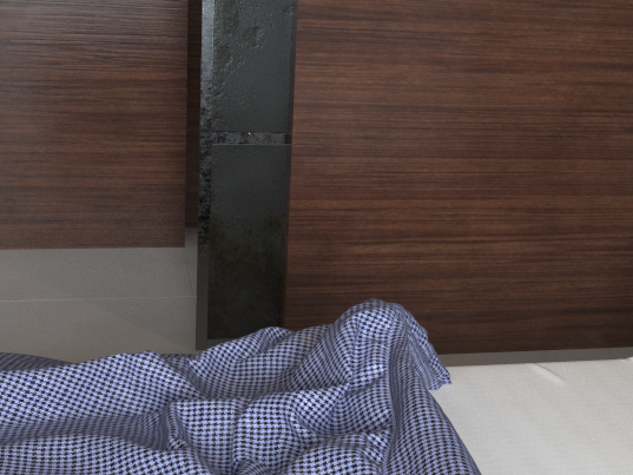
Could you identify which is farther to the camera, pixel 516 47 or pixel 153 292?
pixel 153 292

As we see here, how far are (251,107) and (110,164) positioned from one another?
1288 millimetres

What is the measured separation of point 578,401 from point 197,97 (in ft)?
9.36

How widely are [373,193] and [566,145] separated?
0.65 m

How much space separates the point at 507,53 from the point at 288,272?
37.8 inches

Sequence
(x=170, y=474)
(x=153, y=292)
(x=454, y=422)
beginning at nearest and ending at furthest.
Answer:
(x=170, y=474) → (x=454, y=422) → (x=153, y=292)

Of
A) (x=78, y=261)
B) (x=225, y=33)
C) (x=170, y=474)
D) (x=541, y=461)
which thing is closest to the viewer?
(x=170, y=474)

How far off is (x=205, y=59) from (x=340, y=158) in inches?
19.6

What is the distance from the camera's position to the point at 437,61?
124 inches

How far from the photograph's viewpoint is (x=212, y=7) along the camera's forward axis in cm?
307

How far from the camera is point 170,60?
4212mm

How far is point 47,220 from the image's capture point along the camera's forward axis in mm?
4314

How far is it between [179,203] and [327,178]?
4.41 feet

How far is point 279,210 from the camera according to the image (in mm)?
3288

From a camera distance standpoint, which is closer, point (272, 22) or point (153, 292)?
point (272, 22)

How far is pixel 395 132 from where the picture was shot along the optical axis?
318cm

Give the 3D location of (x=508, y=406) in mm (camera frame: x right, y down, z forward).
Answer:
(382, 334, 2059)

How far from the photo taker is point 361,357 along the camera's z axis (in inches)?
70.3

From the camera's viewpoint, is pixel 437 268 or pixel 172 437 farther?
pixel 437 268

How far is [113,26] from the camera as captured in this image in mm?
4136

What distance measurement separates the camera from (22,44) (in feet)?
13.4

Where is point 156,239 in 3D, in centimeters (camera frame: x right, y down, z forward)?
(-67, 1, 441)

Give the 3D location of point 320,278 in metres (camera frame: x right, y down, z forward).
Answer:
(0.01, 0.13, 3.27)
